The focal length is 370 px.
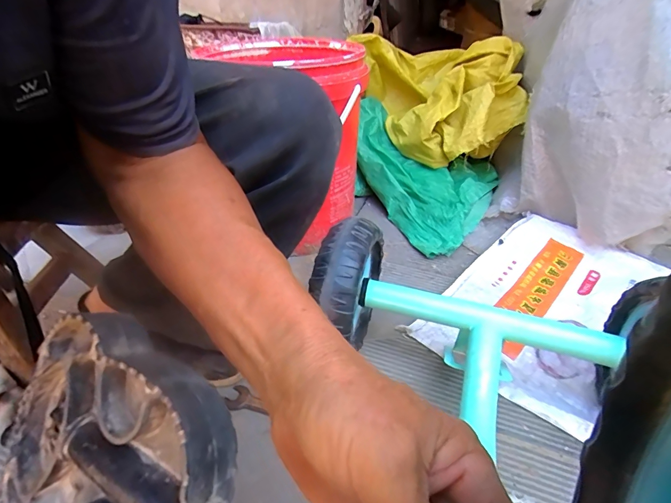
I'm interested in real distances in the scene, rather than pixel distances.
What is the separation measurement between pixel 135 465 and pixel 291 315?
0.367ft

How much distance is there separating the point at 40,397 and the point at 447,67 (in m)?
1.15

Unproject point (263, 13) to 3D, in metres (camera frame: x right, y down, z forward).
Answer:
(-0.187, -0.621, 0.963)

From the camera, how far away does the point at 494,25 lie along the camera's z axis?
917 millimetres

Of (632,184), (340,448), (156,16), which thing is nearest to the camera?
(340,448)

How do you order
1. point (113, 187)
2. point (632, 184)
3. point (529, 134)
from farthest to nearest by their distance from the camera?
point (529, 134)
point (632, 184)
point (113, 187)

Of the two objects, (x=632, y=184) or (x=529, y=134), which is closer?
(x=632, y=184)

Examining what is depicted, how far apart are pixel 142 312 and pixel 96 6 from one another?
0.36m

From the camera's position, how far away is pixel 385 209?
88.8 centimetres

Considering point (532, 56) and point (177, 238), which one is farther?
point (532, 56)

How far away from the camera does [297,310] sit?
0.20 m

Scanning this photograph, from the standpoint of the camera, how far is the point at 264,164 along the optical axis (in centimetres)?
30.9

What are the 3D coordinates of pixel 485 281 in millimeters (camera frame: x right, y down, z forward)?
(283, 56, 697)

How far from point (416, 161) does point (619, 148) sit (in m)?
0.43

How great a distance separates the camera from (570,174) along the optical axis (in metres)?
0.72

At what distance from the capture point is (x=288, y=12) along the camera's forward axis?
3.108 feet

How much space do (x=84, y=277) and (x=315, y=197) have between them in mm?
496

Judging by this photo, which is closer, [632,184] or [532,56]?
[632,184]

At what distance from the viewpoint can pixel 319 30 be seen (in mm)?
931

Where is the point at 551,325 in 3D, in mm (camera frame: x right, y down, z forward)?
(265, 90, 452)

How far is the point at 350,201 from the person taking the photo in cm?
76.4

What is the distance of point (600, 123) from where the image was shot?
656 millimetres

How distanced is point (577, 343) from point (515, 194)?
1.608 ft
